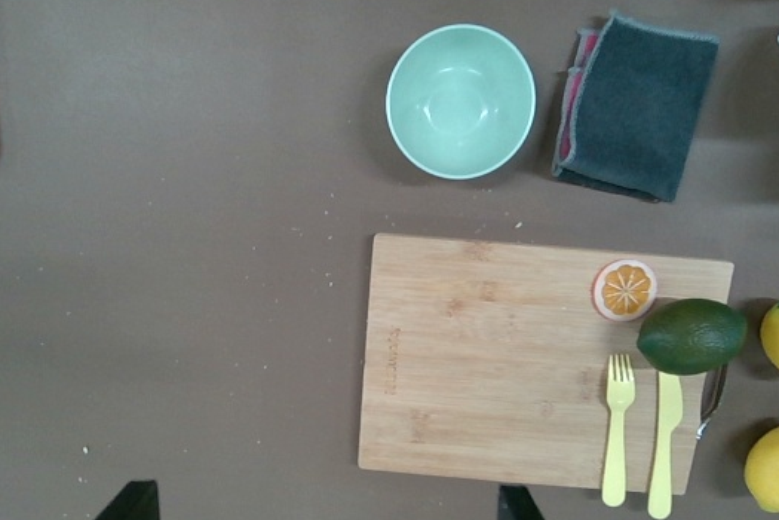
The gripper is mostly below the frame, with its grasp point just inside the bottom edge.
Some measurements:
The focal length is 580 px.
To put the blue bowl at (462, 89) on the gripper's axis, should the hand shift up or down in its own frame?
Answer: In the gripper frame, the vertical direction toward the blue bowl at (462, 89) is up.
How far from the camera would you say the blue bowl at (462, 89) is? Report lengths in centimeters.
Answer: 49.5 centimeters from the camera.
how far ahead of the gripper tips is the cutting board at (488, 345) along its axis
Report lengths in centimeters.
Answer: The cutting board at (488, 345): 37.7 centimeters.
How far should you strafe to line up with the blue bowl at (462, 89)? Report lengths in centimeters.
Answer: It's 9.2 centimeters right.
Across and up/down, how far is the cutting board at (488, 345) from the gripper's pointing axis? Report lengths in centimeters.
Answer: Move the gripper 12.5 centimeters right and 3.7 centimeters down.
